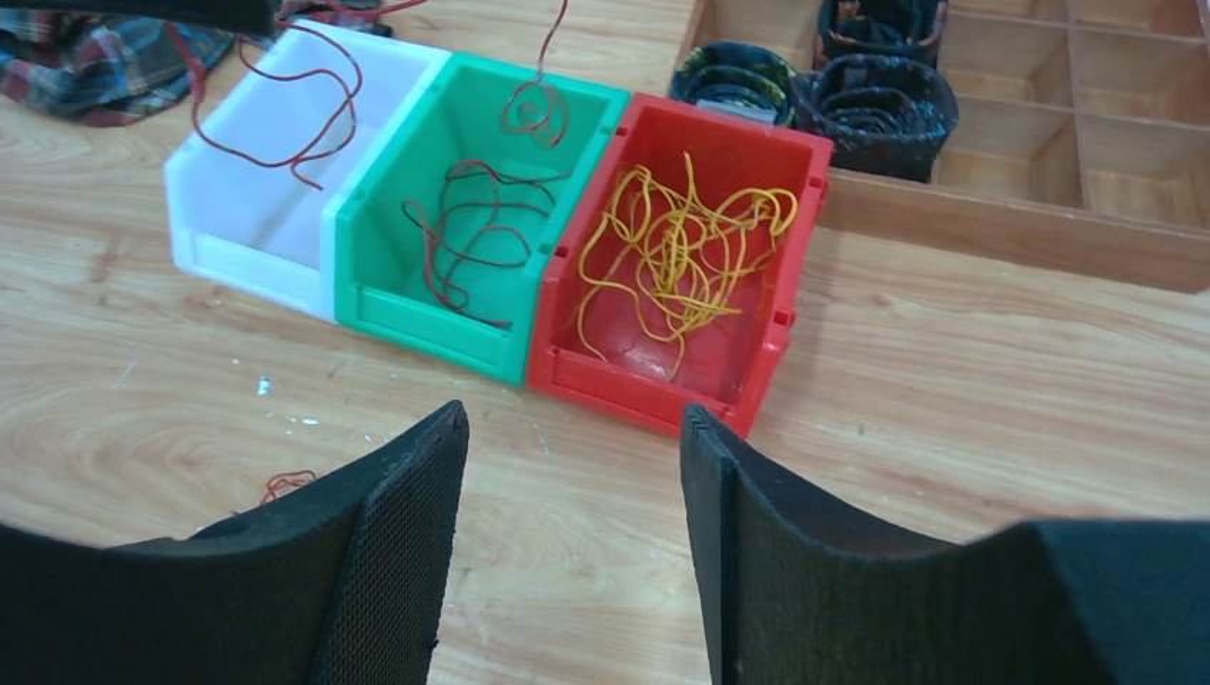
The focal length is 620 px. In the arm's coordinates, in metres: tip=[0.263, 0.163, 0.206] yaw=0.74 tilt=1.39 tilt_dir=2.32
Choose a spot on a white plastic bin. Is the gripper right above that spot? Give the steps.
White plastic bin: at (250, 229)
Going straight down, the gripper lands at: (607, 564)
Gap right in the image: about -0.244 m
Gap up in the image: about 0.216 m
Image right, in the arm's axes = (cos(yaw), sin(yaw)) = (cos(0.74), sin(0.74)) = (0.738, 0.674)
Image up, in the arm's axes = (-sin(yaw), cos(yaw)) = (-0.674, 0.738)
Move = gap right * image right + gap up * image up = -0.244 * (0.738, 0.674) + 0.216 * (-0.674, 0.738) = (-0.326, -0.005) m
Goal = tip + move = (0.263, 0.163) + (-0.326, -0.005) = (-0.063, 0.158) m
Distance to move = sqrt((-0.326)^2 + (-0.005)^2) = 0.326 m
Lined up (within 0.02 m)? 0.326 >= 0.02, so no
